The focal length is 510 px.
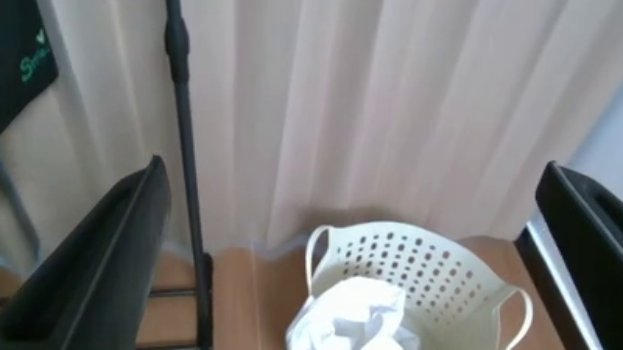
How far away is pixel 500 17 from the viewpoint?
3.250ft

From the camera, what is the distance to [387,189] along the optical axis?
4.408ft

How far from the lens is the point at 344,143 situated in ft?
3.929

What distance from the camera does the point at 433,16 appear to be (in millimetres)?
973

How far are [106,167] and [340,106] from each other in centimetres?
55.0

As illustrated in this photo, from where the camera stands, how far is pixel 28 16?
81.3 cm

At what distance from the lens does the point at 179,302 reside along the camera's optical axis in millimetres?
1312

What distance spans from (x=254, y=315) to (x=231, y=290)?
3.92 inches

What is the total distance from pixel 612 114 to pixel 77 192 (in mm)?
1318

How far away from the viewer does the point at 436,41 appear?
1017 mm

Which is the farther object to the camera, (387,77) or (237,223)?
(237,223)

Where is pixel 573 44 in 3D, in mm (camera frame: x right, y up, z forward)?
(555, 277, 1070)

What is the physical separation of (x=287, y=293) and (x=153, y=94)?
2.126 feet

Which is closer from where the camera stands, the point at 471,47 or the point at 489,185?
the point at 471,47

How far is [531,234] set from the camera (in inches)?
61.49

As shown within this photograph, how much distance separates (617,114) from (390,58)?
0.613 m

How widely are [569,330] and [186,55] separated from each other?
129.8 centimetres

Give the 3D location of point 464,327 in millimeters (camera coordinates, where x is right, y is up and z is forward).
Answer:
(354, -354, 1141)

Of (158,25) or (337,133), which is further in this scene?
(337,133)

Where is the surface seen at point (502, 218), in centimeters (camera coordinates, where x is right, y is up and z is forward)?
(58.4, -13.5, 153.2)

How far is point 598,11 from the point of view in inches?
39.97
